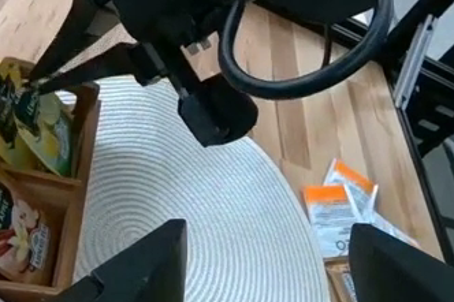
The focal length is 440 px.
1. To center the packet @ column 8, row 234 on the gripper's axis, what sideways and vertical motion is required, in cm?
left by 15 centimeters, down by 7 centimeters
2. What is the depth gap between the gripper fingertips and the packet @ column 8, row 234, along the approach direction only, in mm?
135 millimeters
